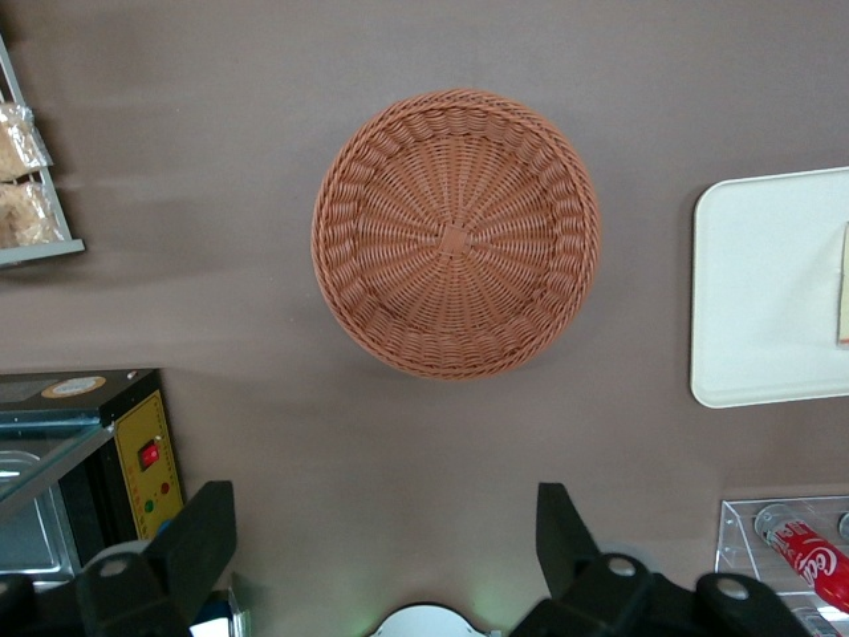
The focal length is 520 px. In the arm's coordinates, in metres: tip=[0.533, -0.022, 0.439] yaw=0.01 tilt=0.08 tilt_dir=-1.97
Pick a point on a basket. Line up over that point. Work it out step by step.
Basket: pixel (455, 224)
Spot straight below the gripper: (426, 283)
Offset right in the image ≈ 0.033 m
Offset up in the image ≈ 0.064 m
Image right, in the arm's axes = (cos(yaw), sin(yaw)) = (cos(0.01), sin(0.01)) = (1.000, 0.010)
Image up, in the arm's axes = (-sin(yaw), cos(yaw)) = (-0.010, 1.000)
Move = offset right × image right + offset up × image up = 0.033 × (1.000, 0.010) + 0.064 × (-0.010, 1.000) = (0.032, 0.064) m
Goal = tip + move = (0.533, -0.022) + (0.032, 0.064) = (0.565, 0.042) m
Distance to move = √(0.032² + 0.064²) = 0.072 m
Lined up already (within 0.02 m)? 0.072 ≥ 0.02, so no
